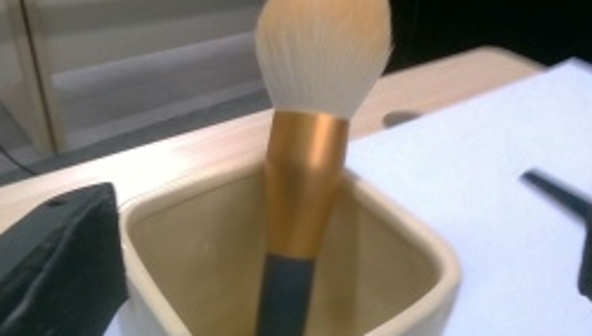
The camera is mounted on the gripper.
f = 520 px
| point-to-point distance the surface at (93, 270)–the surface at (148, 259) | 8.2 centimeters |
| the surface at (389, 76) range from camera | 54.8 centimeters |
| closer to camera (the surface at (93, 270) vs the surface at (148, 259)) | the surface at (93, 270) |
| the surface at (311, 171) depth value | 15.7 centimeters |
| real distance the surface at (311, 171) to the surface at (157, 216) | 4.9 centimeters |
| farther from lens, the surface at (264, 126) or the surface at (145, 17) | the surface at (145, 17) |
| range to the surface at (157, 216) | 15.8 centimeters |
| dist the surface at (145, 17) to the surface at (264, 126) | 112.2 centimeters |
